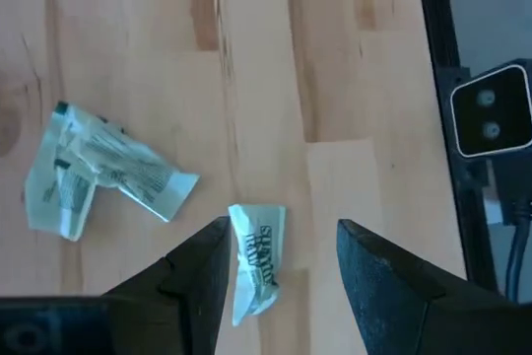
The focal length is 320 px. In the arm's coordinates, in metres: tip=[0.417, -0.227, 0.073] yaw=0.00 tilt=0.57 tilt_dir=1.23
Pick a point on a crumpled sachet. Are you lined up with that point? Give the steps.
Crumpled sachet: pixel (256, 260)
Going straight down, the gripper lands at: (255, 238)
Gap right in the picture ≈ 0.001 m
Gap up in the picture ≈ -0.011 m
Picture right, in the arm's axes = (cos(yaw), sin(yaw)) = (cos(0.00), sin(0.00)) = (1.000, 0.000)
Picture up, in the arm's axes = (-sin(yaw), cos(yaw)) = (0.000, 1.000)
Move = gap right * picture right + gap up * picture up = 0.001 * (1.000, 0.000) + (-0.011) * (0.000, 1.000) = (0.001, -0.011) m
Target = tip + move = (0.417, -0.227) + (0.001, -0.011) = (0.418, -0.238) m
Length of the move = sqrt(0.001^2 + (-0.011)^2) = 0.011 m
Lined up (within 0.02 m)? 0.011 < 0.02, so yes
